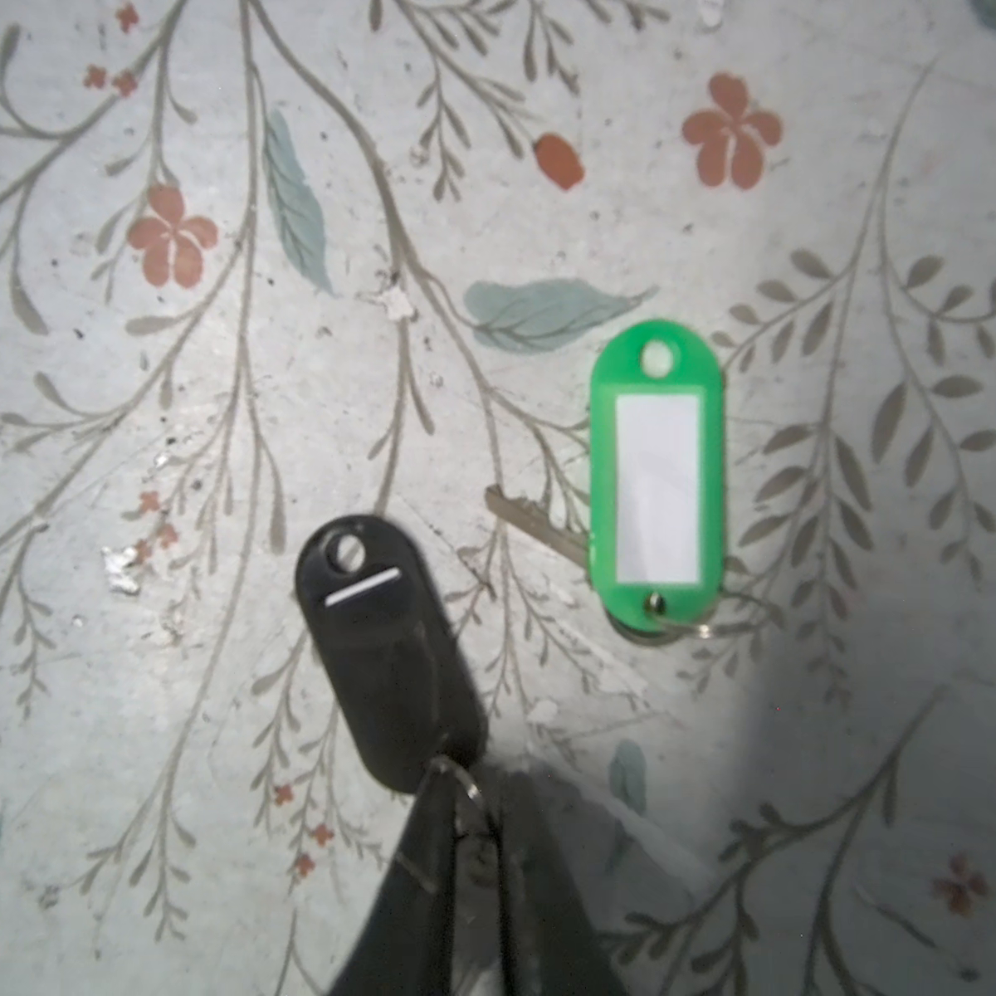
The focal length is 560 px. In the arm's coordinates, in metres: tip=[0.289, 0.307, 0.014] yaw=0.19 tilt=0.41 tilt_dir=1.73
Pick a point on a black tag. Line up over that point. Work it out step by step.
Black tag: at (362, 583)
Where the gripper would land: (473, 778)
Offset right in the image: about -0.020 m
Offset up in the image: about 0.034 m
Image right, in the arm's axes = (cos(yaw), sin(yaw)) = (cos(0.19), sin(0.19)) = (0.982, 0.189)
Image up, in the arm's axes = (-sin(yaw), cos(yaw)) = (-0.189, 0.982)
Move = offset right * image right + offset up * image up = -0.020 * (0.982, 0.189) + 0.034 * (-0.189, 0.982) = (-0.026, 0.030) m
New position = tip + move = (0.289, 0.307) + (-0.026, 0.030) = (0.263, 0.337) m
Distance to move = sqrt((-0.026)^2 + 0.030^2) = 0.040 m
Lined up before moving (within 0.02 m)? 0.040 >= 0.02, so no
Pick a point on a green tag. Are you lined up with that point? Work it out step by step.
Green tag: at (655, 551)
Where the gripper would land: (473, 778)
Offset right in the image: about 0.030 m
Offset up in the image: about 0.040 m
Image right, in the arm's axes = (cos(yaw), sin(yaw)) = (cos(0.19), sin(0.19)) = (0.982, 0.189)
Image up, in the arm's axes = (-sin(yaw), cos(yaw)) = (-0.189, 0.982)
Move = offset right * image right + offset up * image up = 0.030 * (0.982, 0.189) + 0.040 * (-0.189, 0.982) = (0.022, 0.045) m
New position = tip + move = (0.289, 0.307) + (0.022, 0.045) = (0.311, 0.352) m
Distance to move = sqrt(0.022^2 + 0.045^2) = 0.050 m
Lined up (within 0.02 m)? 0.050 >= 0.02, so no
